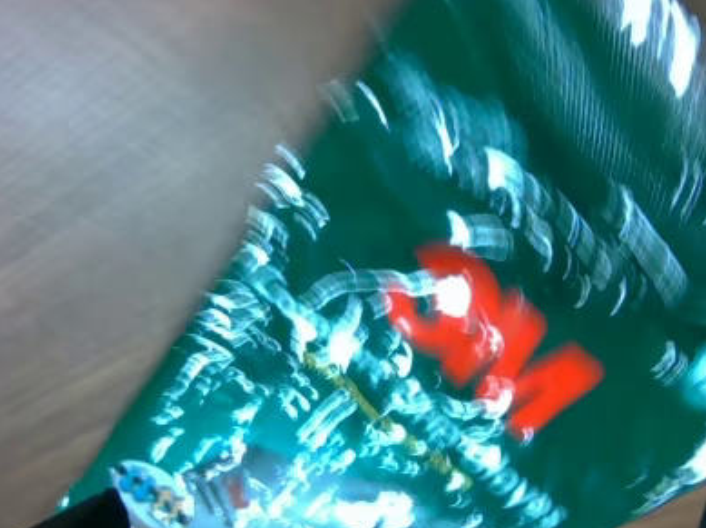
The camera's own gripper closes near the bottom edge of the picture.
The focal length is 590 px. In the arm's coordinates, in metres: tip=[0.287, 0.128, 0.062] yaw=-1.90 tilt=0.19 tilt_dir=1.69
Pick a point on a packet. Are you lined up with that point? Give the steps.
Packet: at (532, 318)
Where the gripper would land: (462, 303)
Offset right in the image ~ 0.019 m
Offset up in the image ~ -0.003 m
Image right, in the arm's axes = (cos(yaw), sin(yaw)) = (cos(-1.90), sin(-1.90)) = (-0.323, -0.946)
Image up, in the arm's axes = (-sin(yaw), cos(yaw)) = (0.946, -0.323)
Move = offset right * image right + offset up * image up = 0.019 * (-0.323, -0.946) + (-0.003) * (0.946, -0.323) = (-0.009, -0.017) m
Goal = tip + move = (0.287, 0.128) + (-0.009, -0.017) = (0.278, 0.111) m
Distance to move = sqrt((-0.009)**2 + (-0.017)**2) = 0.019 m
Lined up (within 0.02 m)? 0.019 < 0.02, so yes
